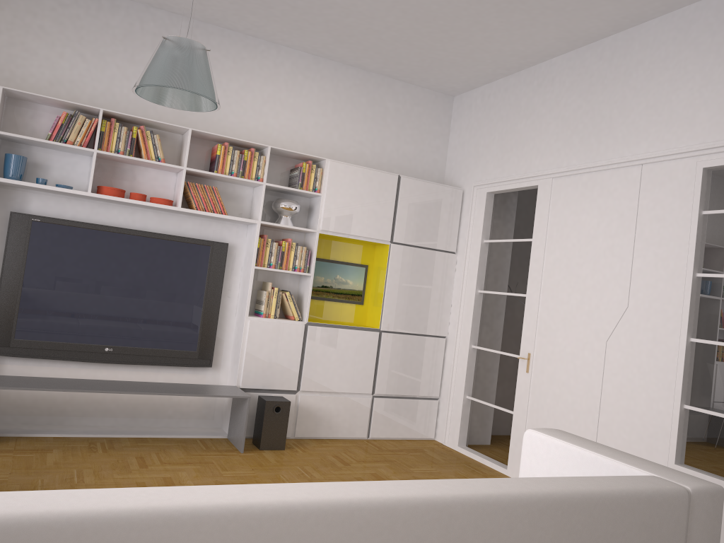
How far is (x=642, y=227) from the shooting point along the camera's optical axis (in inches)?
168

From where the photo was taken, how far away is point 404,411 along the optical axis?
5.93 m

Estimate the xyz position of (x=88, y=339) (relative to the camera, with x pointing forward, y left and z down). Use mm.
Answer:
(4915, 2148, 638)

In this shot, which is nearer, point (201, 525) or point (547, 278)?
point (201, 525)

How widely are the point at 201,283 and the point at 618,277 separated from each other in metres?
3.29

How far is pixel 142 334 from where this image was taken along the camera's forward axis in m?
5.09

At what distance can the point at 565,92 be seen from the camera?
512 cm

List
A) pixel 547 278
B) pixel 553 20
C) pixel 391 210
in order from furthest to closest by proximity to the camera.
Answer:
pixel 391 210 > pixel 547 278 > pixel 553 20

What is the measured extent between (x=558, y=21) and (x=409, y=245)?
233 cm

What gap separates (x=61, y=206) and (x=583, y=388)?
419 cm

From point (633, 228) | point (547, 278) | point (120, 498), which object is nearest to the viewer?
point (120, 498)

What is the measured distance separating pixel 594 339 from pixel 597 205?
3.25 feet

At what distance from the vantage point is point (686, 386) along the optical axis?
12.7ft

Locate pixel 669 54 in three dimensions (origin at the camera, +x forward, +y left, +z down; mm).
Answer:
(4263, -2089, -1384)

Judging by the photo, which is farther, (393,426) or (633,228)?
(393,426)

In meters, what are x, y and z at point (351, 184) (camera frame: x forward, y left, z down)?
(5.67, 0.10, -0.67)

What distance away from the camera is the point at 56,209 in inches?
192

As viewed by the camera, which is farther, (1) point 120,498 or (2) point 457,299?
(2) point 457,299

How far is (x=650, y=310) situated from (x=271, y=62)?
150 inches

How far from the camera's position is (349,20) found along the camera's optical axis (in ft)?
16.6

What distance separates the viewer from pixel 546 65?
5.38 m

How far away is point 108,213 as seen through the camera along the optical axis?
5048 millimetres

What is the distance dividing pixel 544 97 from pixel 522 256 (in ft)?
6.65
